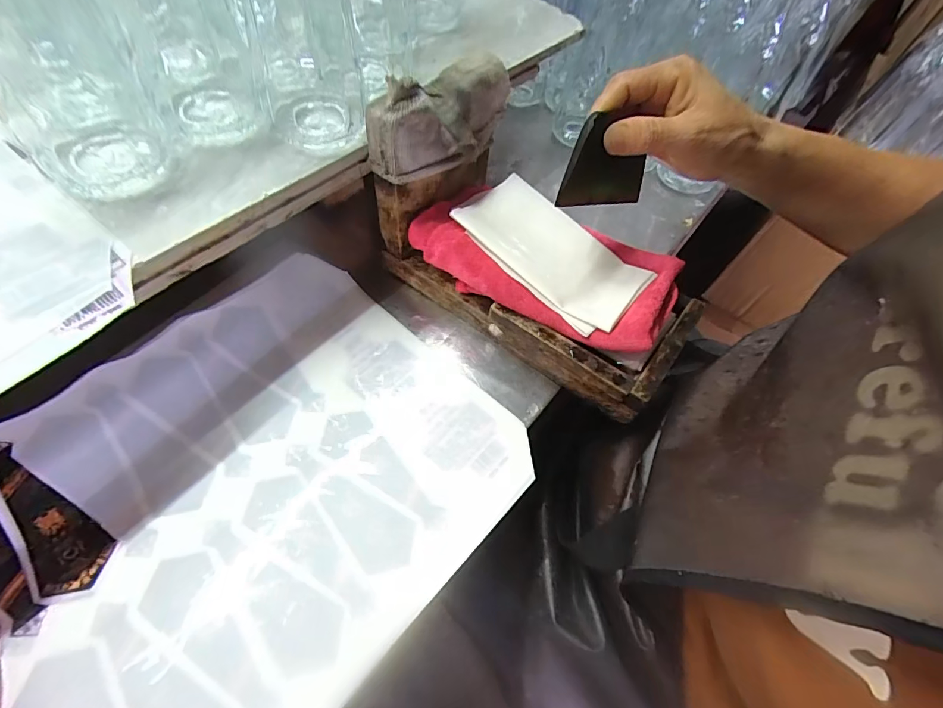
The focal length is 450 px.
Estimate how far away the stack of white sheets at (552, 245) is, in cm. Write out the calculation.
Edge pixels: (478, 194), (623, 313)
True span ≈ 15.0 cm
Apparent span = √((623 − 478)² + (313 − 194)²) = 188 px
Depth = focal length × true span ÷ apparent span = 450 × 15.0 ÷ 188 = 35.9 cm
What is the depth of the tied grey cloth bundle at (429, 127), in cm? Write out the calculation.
Edge pixels: (365, 124), (510, 88)
True span ≈ 11.1 cm
Apparent span = √((510 − 365)² + (124 − 88)²) = 149 px
Depth = focal length × true span ÷ apparent span = 450 × 11.1 ÷ 149 = 33.5 cm
